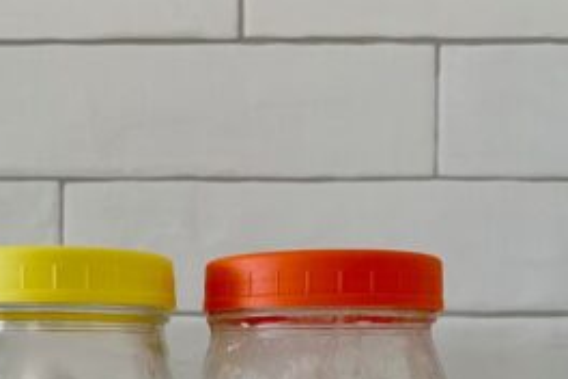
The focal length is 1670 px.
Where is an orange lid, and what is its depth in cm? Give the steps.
Pixel: (325, 281)
Endpoints: (205, 283), (439, 281)
Span in the image = sqrt((439 - 205)**2 + (283 - 281)**2) = 234 px
True span ~ 8.9 cm
Depth = focal length * true span / span in the image = 1670 * 8.9 / 234 = 63.5 cm
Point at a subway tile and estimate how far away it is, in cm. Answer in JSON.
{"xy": [171, 110], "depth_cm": 86.9}
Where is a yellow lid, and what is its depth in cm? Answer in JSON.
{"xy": [52, 276], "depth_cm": 61.9}
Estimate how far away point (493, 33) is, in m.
0.863
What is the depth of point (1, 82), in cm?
87.3
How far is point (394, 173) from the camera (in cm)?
86.7
